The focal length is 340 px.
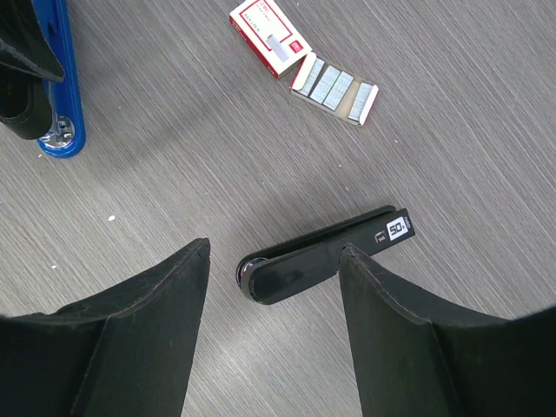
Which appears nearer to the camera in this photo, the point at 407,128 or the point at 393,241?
the point at 393,241

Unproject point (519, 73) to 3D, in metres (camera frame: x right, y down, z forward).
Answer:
(0.231, -0.130, 0.324)

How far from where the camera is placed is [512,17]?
32.5cm

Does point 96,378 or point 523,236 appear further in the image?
point 523,236

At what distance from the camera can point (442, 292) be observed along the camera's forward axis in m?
0.31

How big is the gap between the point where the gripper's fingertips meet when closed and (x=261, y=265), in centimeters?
8.8

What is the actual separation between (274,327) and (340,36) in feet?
0.89

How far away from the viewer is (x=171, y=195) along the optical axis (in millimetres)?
293

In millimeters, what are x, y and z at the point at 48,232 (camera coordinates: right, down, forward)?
(-195, 20, 284)

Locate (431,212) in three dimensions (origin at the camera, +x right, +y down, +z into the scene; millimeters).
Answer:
(140, 4, 311)

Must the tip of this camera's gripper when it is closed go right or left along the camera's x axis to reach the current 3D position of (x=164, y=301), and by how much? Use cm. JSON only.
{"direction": "left", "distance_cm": 2.8}

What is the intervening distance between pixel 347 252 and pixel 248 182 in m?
0.18

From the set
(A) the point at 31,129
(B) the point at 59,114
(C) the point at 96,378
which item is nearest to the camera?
(C) the point at 96,378

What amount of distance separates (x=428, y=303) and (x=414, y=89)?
284 millimetres

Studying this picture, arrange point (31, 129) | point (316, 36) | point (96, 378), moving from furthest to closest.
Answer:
point (316, 36) → point (31, 129) → point (96, 378)

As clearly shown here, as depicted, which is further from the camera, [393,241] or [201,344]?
[201,344]

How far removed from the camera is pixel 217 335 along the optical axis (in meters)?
0.29

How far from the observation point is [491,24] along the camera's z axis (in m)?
0.32

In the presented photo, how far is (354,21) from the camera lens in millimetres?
313

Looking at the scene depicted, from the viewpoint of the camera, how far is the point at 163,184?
0.29 meters

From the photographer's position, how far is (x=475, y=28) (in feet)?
1.06

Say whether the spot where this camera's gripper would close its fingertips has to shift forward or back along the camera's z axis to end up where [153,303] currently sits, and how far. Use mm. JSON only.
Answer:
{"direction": "back", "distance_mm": 65}

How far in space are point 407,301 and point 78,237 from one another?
286 mm

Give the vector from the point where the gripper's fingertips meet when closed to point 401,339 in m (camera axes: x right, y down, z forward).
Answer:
(0.030, 0.011, -0.075)

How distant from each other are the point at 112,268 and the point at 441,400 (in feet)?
0.93

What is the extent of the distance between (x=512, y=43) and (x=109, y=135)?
15.11 inches

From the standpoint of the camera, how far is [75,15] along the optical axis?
29.3 cm
